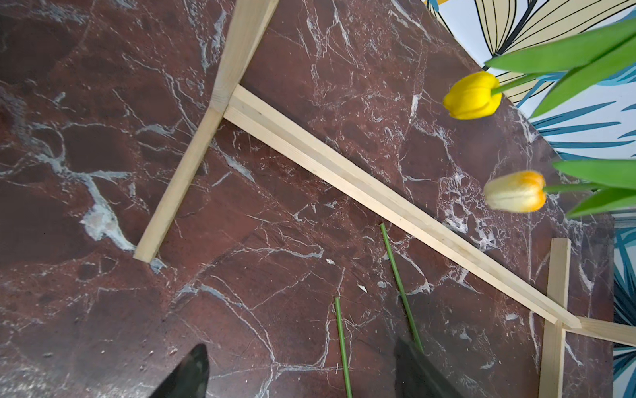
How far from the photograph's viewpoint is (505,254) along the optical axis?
441mm

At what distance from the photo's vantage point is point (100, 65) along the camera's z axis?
0.675ft

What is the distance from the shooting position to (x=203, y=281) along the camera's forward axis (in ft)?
0.73

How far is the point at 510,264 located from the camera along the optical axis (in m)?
0.45

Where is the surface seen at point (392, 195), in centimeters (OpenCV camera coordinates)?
(7.6, -0.3, 27.8)

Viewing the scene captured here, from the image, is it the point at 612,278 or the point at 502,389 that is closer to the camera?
the point at 502,389

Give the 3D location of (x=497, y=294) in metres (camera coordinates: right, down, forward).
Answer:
(0.269, 0.135, 0.417)

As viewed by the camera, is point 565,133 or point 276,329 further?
point 565,133

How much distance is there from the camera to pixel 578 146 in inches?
23.36

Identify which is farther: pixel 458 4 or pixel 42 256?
pixel 458 4

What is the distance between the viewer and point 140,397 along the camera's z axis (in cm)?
19.0

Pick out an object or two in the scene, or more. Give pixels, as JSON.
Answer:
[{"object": "yellow tulip", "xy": [471, 94]}, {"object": "orange-yellow tulip", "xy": [516, 191]}]

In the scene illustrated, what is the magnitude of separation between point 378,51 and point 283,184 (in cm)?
22.6

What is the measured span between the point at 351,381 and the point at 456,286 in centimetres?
19.3

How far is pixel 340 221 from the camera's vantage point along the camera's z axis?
298 mm

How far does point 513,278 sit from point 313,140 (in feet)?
1.05

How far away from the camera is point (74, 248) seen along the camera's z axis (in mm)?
183

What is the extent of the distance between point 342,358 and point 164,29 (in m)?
0.34
